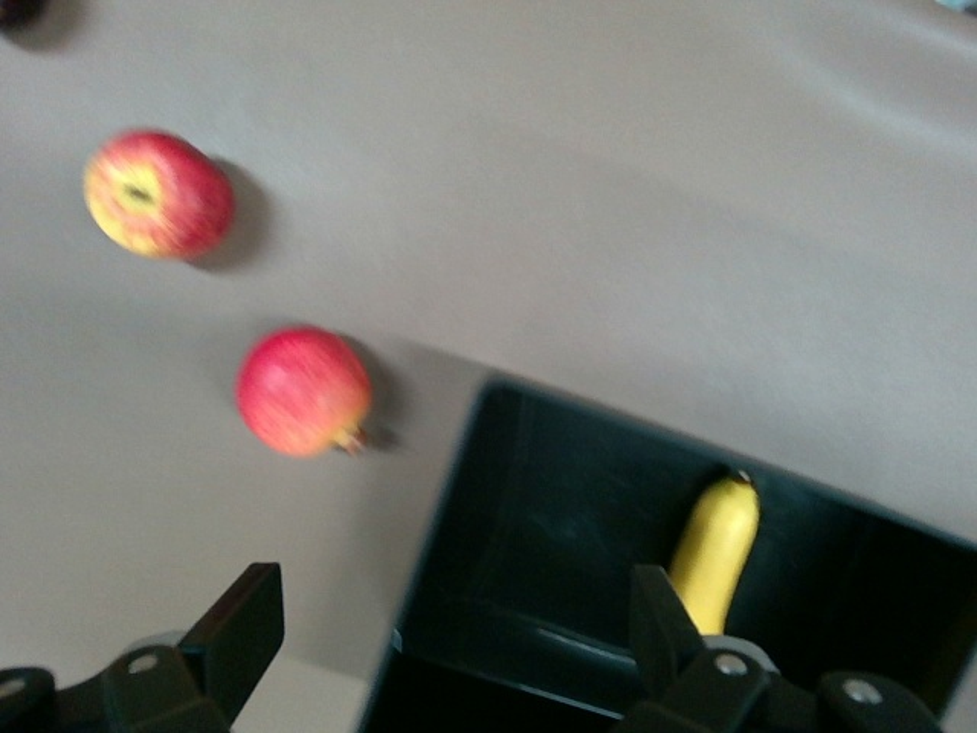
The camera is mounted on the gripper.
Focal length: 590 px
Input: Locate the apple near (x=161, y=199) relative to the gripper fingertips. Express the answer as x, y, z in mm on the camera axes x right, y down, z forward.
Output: -173, -158, 159
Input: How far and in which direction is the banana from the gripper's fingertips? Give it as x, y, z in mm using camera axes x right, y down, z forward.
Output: 152, 58, 221
